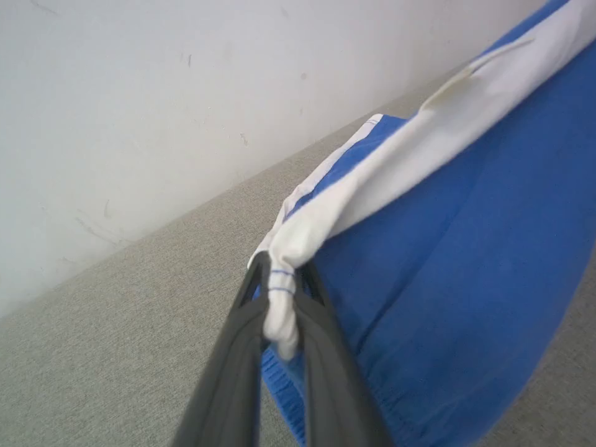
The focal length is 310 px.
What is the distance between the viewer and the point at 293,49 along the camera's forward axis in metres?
0.427

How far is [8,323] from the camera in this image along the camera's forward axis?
0.300m

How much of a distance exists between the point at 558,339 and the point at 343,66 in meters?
0.455

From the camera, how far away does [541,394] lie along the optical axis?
146 millimetres

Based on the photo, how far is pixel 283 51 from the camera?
16.60 inches

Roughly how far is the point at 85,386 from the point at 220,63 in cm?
37.6

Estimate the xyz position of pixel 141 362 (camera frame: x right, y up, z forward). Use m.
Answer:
(-0.111, -0.099, 0.212)

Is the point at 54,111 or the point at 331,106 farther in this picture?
the point at 331,106

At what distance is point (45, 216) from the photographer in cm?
38.6

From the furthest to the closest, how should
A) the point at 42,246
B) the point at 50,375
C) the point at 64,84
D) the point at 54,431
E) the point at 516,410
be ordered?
the point at 42,246 > the point at 64,84 > the point at 50,375 > the point at 54,431 > the point at 516,410

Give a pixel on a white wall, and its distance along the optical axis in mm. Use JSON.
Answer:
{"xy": [82, 93], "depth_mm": 332}

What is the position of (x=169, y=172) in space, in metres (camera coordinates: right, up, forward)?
(-0.189, 0.074, 0.439)

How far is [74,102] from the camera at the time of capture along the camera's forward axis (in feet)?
1.091

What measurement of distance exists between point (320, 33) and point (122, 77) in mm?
275

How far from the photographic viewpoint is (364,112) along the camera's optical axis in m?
0.555

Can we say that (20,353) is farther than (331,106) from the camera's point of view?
No

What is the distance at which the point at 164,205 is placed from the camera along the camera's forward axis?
0.462 m
